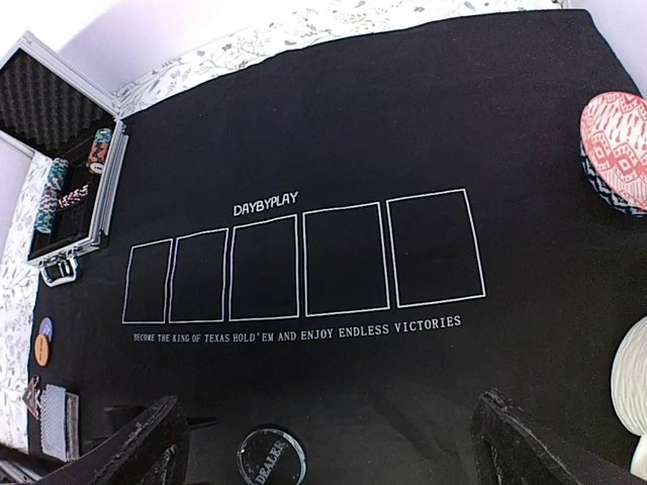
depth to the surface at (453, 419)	0.22 m.
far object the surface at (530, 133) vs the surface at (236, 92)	The surface at (236, 92).
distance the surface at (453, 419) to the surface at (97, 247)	0.46 m.
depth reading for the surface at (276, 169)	0.35 m.
